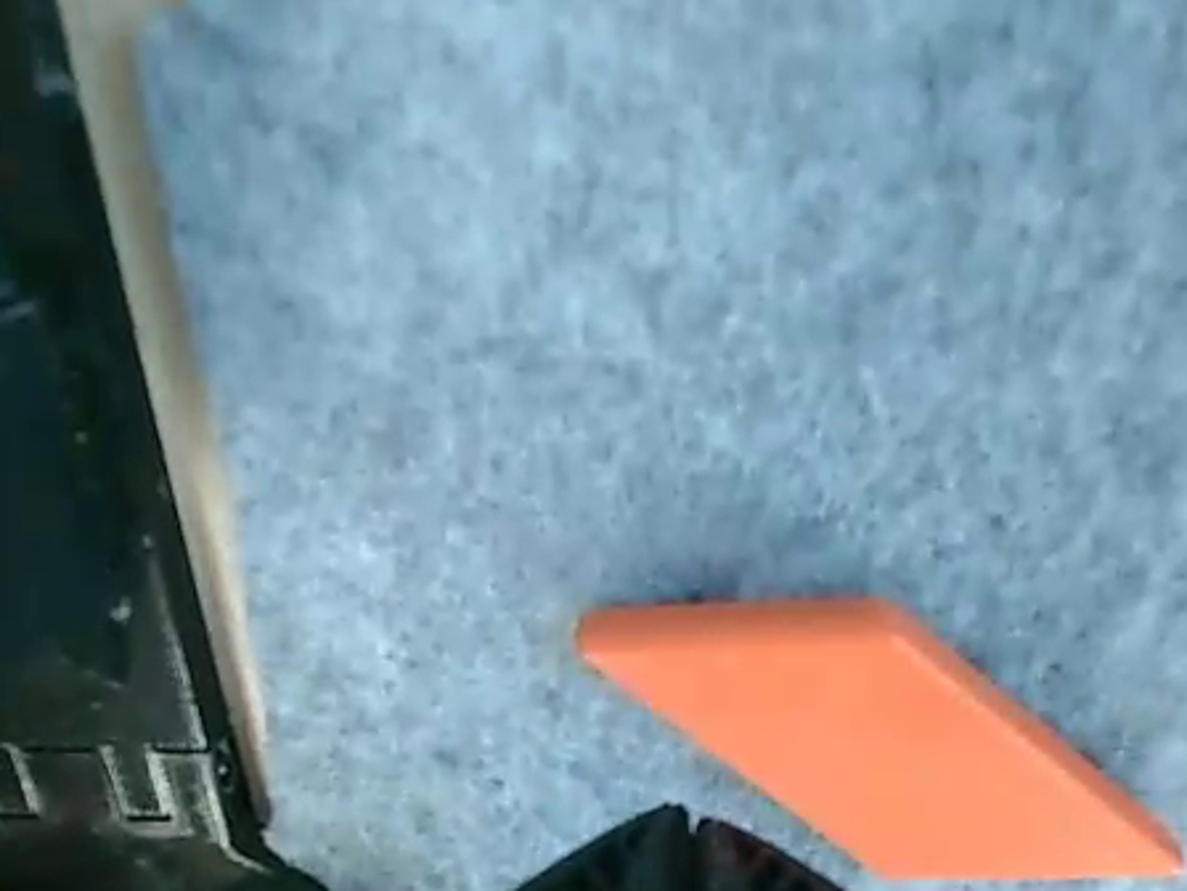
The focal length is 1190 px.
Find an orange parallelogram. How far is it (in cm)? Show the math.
Pixel: (827, 698)
Edge pixels: (819, 831), (950, 650)
Apparent size = sqrt((950 - 819)**2 + (831 - 650)**2) = 223 px
Actual size ~ 2.6 cm
Depth = focal length * actual size / apparent size = 1190 * 2.6 / 223 = 13.9 cm
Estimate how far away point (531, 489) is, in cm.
12.8
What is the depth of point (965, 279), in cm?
11.6
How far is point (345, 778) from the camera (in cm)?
14.5
